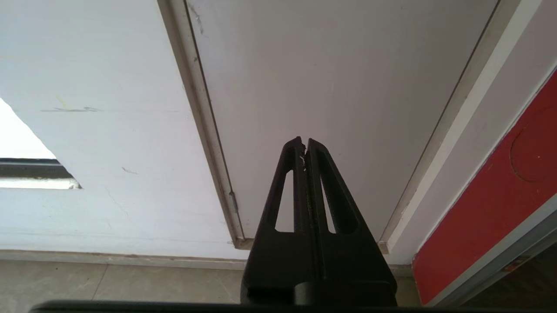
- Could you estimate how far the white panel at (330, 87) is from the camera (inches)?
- Its depth is about 22.6 in.
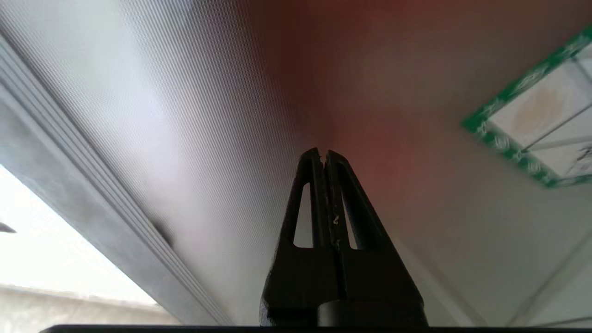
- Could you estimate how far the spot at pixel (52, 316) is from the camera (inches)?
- Its depth is about 58.1 in.
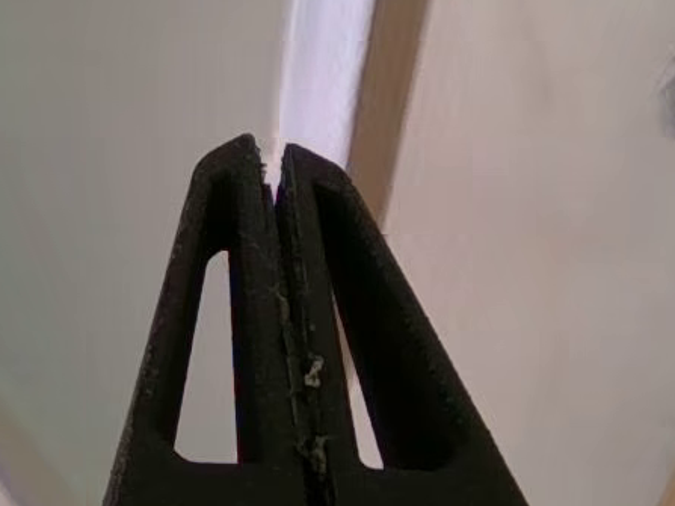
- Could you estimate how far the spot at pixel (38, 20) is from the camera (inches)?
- Its depth is about 15.8 in.
